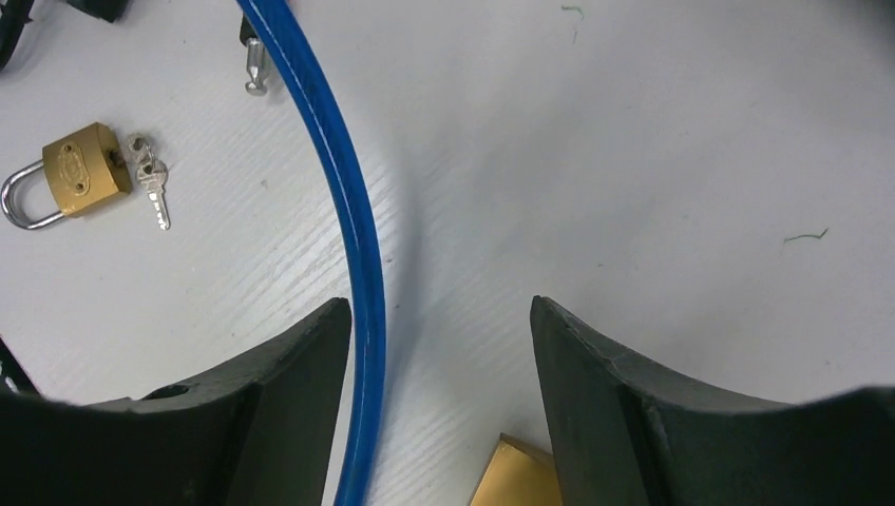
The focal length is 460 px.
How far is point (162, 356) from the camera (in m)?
0.213
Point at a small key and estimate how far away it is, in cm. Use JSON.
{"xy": [150, 171], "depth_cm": 21.7}
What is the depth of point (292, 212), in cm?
20.9
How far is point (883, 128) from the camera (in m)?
0.182
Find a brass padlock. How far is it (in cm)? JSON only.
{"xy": [82, 163], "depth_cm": 21.1}
